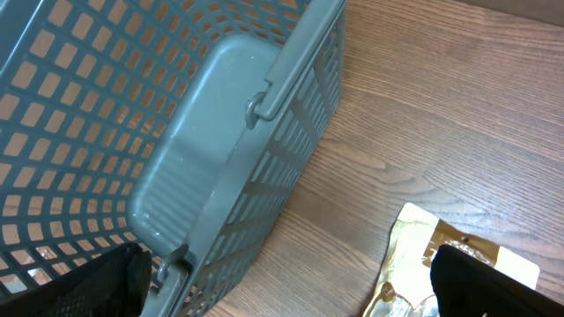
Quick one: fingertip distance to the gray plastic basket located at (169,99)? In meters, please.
0.407 meters
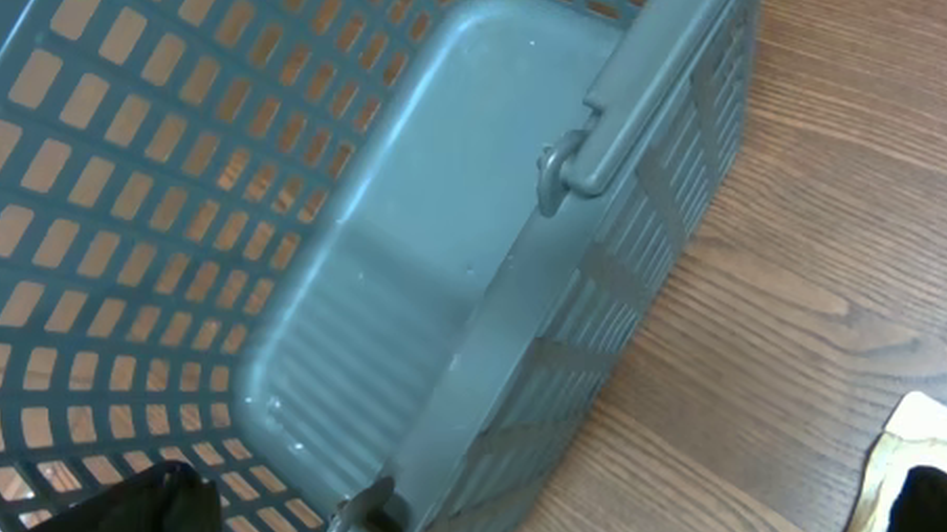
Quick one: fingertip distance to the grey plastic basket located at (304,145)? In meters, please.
0.390 meters
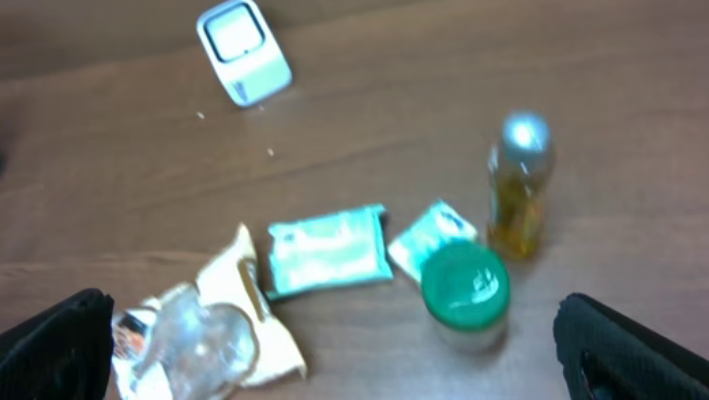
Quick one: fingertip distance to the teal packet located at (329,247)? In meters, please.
0.350 meters
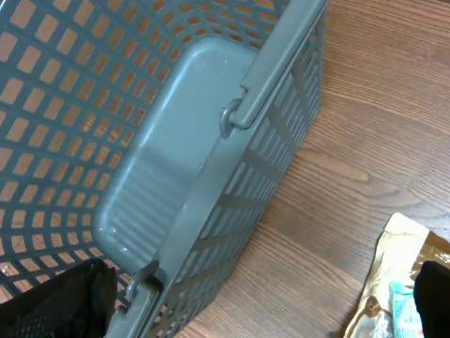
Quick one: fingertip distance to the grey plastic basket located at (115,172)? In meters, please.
0.424 meters
